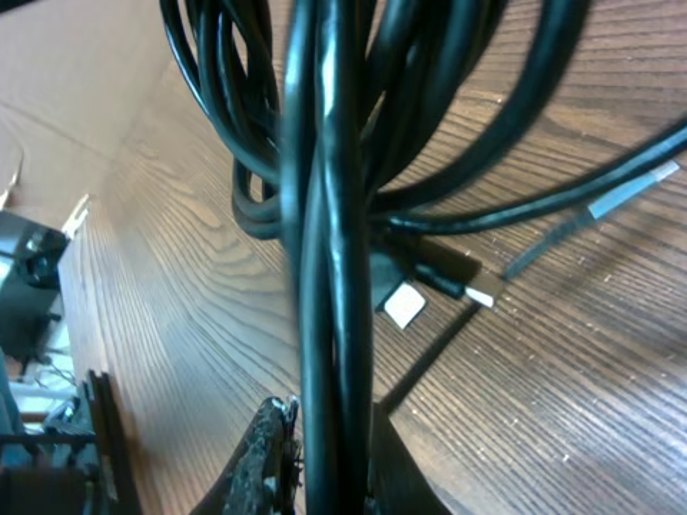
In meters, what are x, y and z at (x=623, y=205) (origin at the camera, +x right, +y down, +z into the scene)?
(0.114, -0.021, 0.189)

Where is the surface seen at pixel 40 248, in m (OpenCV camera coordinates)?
(-1.938, -0.059, 2.930)

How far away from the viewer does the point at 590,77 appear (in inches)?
8.64

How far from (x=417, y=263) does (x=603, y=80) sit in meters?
0.122

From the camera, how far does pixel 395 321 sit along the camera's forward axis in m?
0.247

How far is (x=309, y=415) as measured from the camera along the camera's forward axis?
0.231 ft

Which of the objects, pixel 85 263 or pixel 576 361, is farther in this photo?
pixel 85 263

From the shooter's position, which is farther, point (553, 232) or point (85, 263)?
point (85, 263)

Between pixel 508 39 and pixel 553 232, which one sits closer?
pixel 553 232

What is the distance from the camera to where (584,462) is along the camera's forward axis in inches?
6.57

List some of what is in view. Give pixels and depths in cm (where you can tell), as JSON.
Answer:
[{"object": "plug", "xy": [448, 275], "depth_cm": 23.4}, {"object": "cables", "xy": [329, 170]}, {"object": "table", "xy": [686, 329], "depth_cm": 16.0}]

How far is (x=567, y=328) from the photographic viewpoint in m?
0.187

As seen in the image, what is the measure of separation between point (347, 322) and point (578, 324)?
0.150m

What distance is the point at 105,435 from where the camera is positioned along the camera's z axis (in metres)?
0.392

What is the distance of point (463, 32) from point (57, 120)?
0.806 meters

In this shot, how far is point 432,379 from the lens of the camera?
22.0 cm

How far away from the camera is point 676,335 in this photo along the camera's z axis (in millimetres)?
162

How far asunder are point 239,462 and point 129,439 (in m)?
0.392
